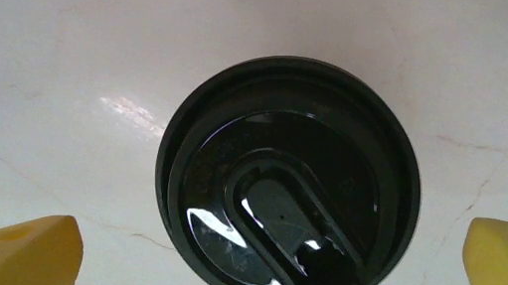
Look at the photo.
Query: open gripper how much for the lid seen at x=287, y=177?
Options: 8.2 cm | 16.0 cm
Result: 8.2 cm
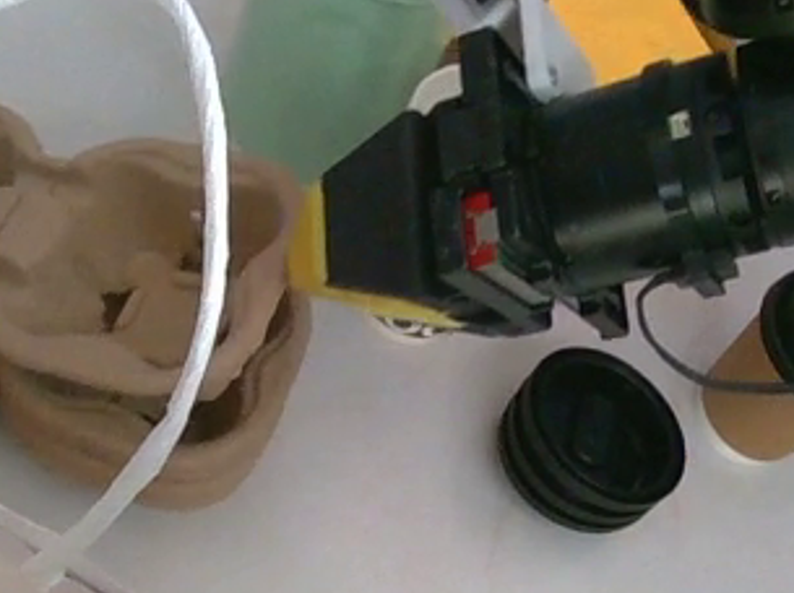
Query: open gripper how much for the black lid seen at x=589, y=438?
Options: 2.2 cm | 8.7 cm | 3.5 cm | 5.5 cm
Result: 8.7 cm
